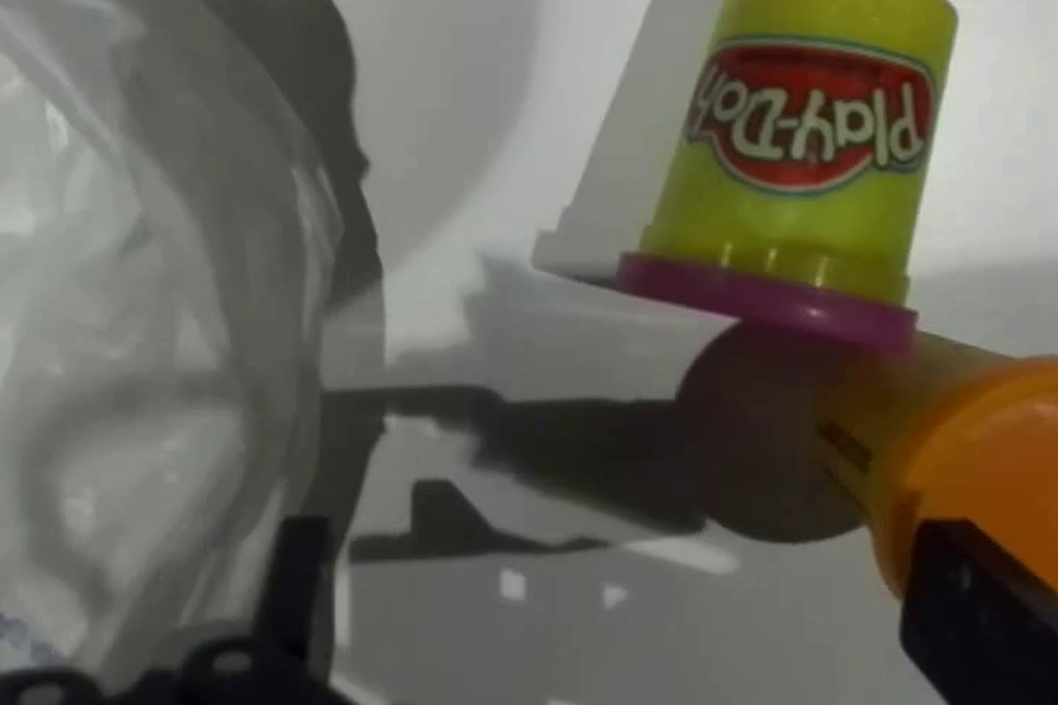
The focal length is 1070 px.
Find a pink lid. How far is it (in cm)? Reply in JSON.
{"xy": [713, 288], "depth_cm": 16.6}
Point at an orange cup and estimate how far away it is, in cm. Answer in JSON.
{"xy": [1038, 446], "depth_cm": 16.3}
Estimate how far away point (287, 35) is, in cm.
20.4
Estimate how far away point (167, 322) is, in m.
0.17
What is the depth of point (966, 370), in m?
0.17
